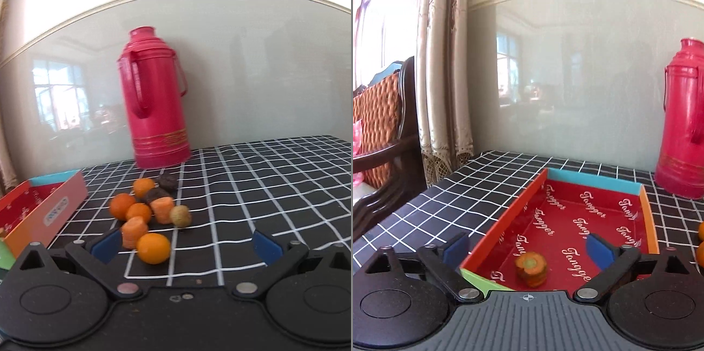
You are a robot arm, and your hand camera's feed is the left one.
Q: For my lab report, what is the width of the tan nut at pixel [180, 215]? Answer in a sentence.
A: A grasp on the tan nut at pixel [180, 215] requires a jaw opening of about 0.9 in.
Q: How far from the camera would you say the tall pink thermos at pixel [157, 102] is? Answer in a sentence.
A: The camera's distance to the tall pink thermos at pixel [157, 102] comes out to 16.2 in.
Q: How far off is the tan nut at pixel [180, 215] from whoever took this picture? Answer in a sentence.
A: The distance between the lens and the tan nut at pixel [180, 215] is 9.1 in.
